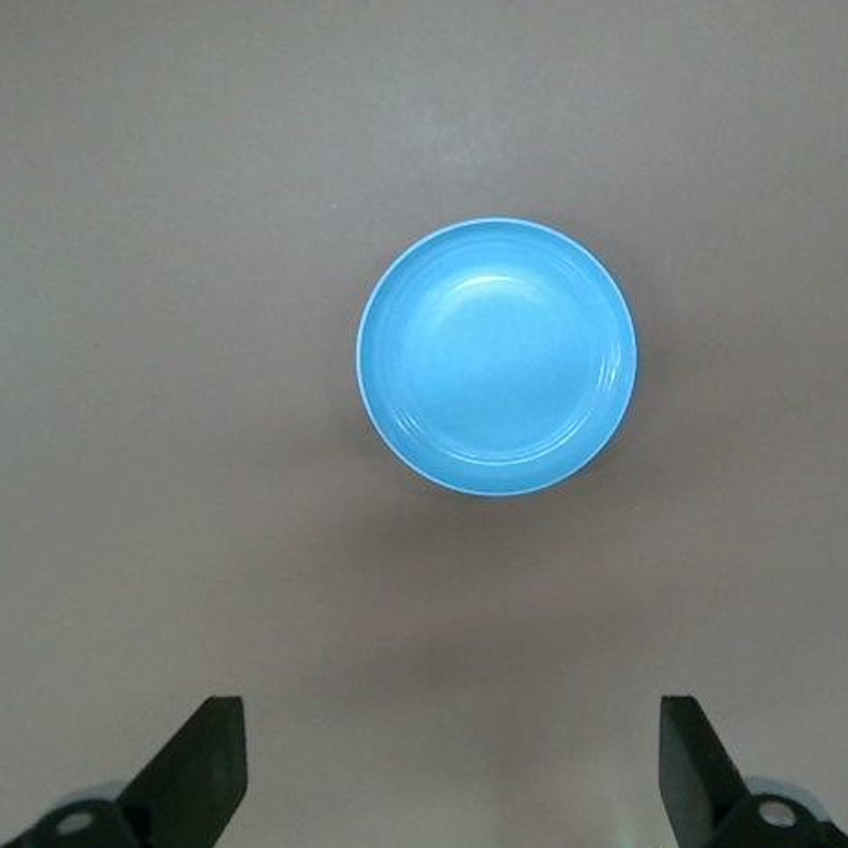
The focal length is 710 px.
What planar move lines the claw up with the blue plate seen at <495, 346>, no forward motion? Round it.
Translate 1 cm to the right and 10 cm up.

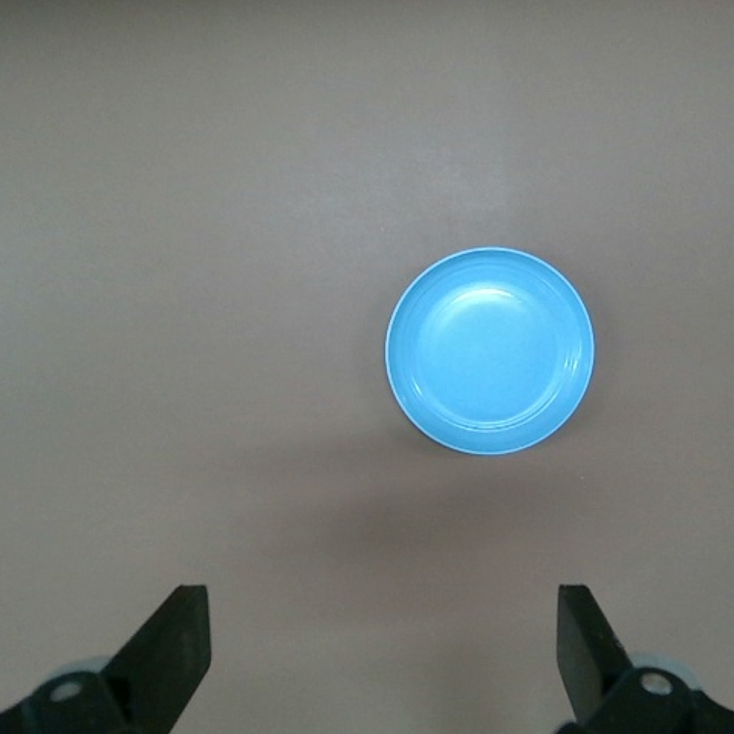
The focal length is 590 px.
What planar move lines the claw up with the blue plate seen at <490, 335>, no forward motion? Round it.
Translate 8 cm to the right and 6 cm up.

